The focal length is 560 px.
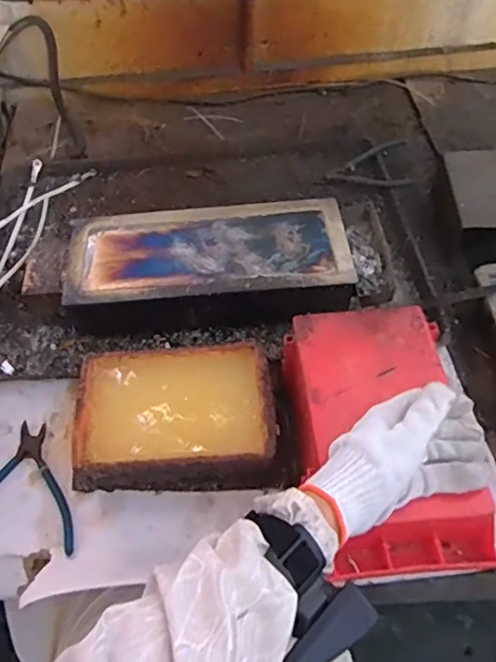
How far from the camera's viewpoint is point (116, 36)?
0.950 m

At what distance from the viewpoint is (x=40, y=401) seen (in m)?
0.670

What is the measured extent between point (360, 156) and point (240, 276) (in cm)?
35.8

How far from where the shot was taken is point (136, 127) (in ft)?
3.208

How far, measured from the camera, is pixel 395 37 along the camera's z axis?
0.996 m

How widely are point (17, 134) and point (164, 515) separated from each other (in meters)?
0.785

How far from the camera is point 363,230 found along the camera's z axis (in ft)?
2.367

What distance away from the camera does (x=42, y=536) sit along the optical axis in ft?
1.901

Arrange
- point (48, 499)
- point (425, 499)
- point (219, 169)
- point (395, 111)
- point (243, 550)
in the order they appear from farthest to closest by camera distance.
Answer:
point (395, 111), point (219, 169), point (48, 499), point (425, 499), point (243, 550)

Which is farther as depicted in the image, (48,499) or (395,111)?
(395,111)

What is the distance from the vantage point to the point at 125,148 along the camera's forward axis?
36.67 inches

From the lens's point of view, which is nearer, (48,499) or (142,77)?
(48,499)

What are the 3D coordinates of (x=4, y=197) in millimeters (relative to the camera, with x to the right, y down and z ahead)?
(-399, -219, 873)

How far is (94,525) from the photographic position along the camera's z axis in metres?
0.588

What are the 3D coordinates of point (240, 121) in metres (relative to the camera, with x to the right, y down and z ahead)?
(-0.013, -0.378, 0.966)

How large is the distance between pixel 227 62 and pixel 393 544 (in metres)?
0.865

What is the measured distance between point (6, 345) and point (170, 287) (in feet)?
0.798

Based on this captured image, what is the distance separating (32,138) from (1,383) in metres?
0.552

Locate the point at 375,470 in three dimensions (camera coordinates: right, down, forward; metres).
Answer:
(0.090, 0.097, 0.419)

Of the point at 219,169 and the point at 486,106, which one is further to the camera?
the point at 486,106

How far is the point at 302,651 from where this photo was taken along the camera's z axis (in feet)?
1.246

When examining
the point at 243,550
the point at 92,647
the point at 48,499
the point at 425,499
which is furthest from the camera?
the point at 48,499

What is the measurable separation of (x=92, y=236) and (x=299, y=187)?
1.112 feet
